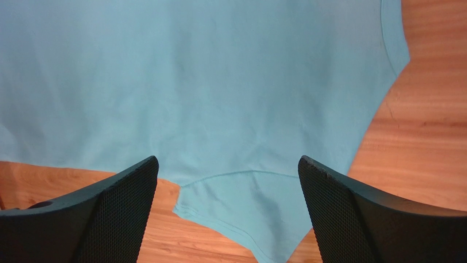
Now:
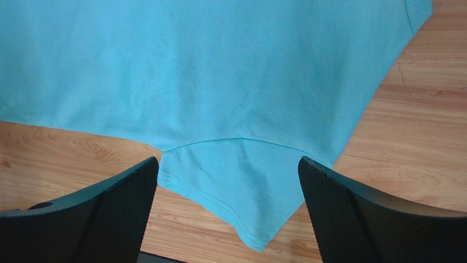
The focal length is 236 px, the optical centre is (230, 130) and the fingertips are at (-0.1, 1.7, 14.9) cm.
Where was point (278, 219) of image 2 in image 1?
[291, 241]
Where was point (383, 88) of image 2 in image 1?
[375, 122]
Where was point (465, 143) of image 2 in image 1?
[452, 165]
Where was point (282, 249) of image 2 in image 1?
out of view
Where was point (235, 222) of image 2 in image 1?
[252, 246]
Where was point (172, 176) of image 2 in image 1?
[190, 208]
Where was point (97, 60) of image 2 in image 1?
[116, 108]
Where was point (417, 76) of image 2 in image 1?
[403, 110]
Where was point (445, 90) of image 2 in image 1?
[428, 121]
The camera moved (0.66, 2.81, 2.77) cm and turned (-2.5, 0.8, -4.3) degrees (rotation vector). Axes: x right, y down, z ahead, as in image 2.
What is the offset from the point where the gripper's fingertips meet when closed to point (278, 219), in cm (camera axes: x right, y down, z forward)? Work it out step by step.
In image 1: (291, 241)
Lens distortion: small, but there's too little parallax to triangulate reliably
Depth by eye ≈ 26.8 cm
Right of the camera = (x - centre x) × depth / focal length = (278 - 230) × 26.8 / 236 = 5.5 cm
Down from the camera = (y - centre y) × depth / focal length = (219 - 130) × 26.8 / 236 = 10.1 cm
From the fingertips = (right, down, depth) - fingertips = (5.5, 10.1, 26.8) - (-0.1, 1.7, 14.9) = (5.6, 8.4, 11.9) cm
Would the fingertips close on that exact spot? no
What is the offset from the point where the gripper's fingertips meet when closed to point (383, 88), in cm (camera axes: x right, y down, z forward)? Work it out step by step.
In image 1: (375, 122)
Lens distortion: small
With the camera's turn undone = (375, 122) rotated by (2.5, -0.8, 4.3) degrees = (371, 122)
Disparity in y = 122 - 88 = 34 px
Pixels from centre = 122 - 130 = -8 px
Depth = (focal length × move down - pixels from centre × move ahead) / disparity = (236 × 2.81 - (-8) × 2.77) / 34 = (663.16 - (-22.16)) / 34 = 685.32 / 34 = 20.2 cm
Right of the camera ≈ 13.3 cm
Down from the camera ≈ -3.7 cm
From the fingertips = (right, down, depth) - fingertips = (13.3, -3.7, 20.2) - (-0.1, 1.7, 14.9) = (13.4, -5.4, 5.3) cm
Would the fingertips close on that exact spot? no
